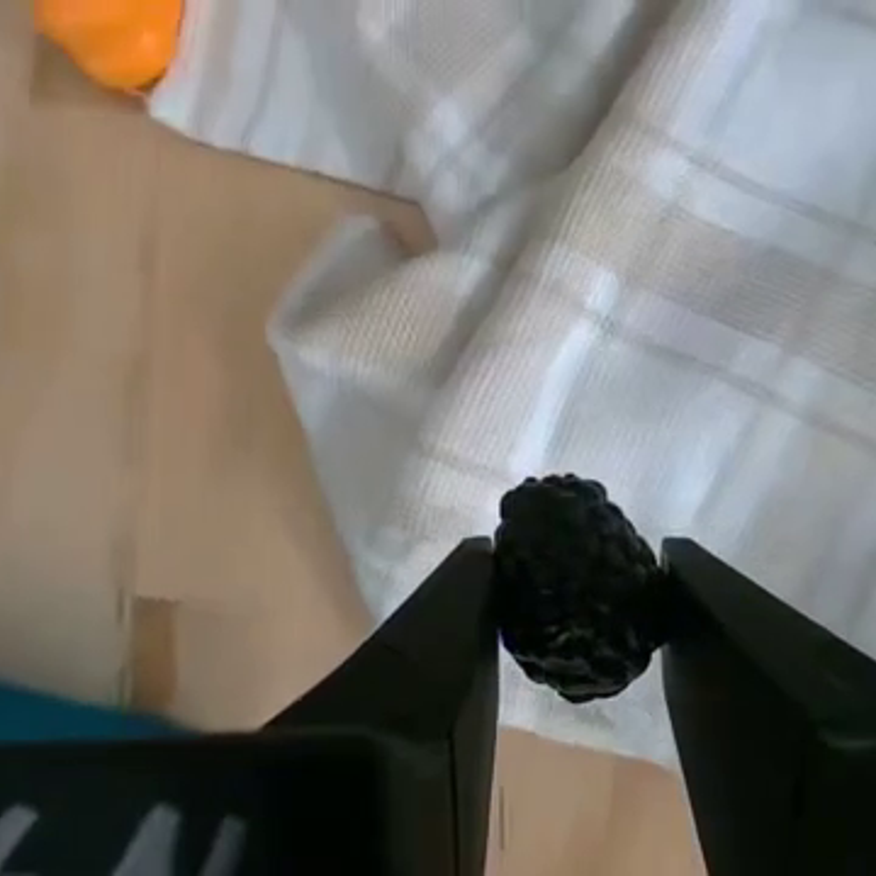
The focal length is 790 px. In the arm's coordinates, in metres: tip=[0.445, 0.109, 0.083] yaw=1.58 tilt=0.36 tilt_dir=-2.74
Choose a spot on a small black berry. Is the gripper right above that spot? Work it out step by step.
Small black berry: pixel (575, 580)
Spot straight below the gripper: (588, 571)
Offset right in the picture ≈ -0.001 m
Offset up in the picture ≈ 0.002 m
Picture right, in the arm's axes = (cos(yaw), sin(yaw)) = (cos(1.58), sin(1.58)) = (-0.009, 1.000)
Picture up, in the arm's axes = (-sin(yaw), cos(yaw)) = (-1.000, -0.009)
Move = offset right × picture right + offset up × picture up = -0.001 × (-0.009, 1.000) + 0.002 × (-1.000, -0.009) = (-0.002, -0.001) m
New position = tip + move = (0.445, 0.109) + (-0.002, -0.001) = (0.443, 0.108) m
Distance to move = √((-0.002)² + (-0.001)²) = 0.002 m
Lined up (within 0.02 m)? 0.002 < 0.02, so yes
